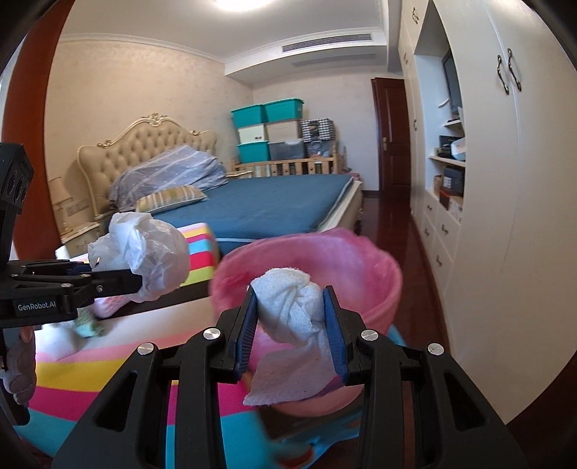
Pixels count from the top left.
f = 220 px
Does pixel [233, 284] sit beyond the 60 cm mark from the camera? no
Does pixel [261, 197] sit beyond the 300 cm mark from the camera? no
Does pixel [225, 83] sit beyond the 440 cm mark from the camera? no
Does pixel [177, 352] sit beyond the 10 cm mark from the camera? no
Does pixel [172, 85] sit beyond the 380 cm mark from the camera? no
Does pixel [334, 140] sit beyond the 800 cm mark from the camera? no
